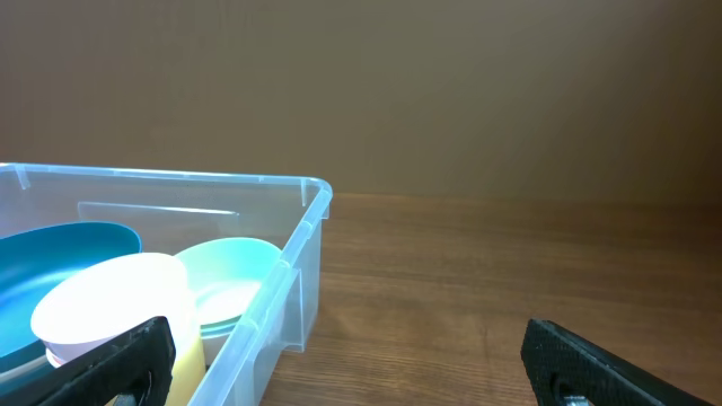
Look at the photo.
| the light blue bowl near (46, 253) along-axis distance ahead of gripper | 0.24m. |
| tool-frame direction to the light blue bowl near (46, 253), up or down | Down. |
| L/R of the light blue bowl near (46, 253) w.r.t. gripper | Left. |
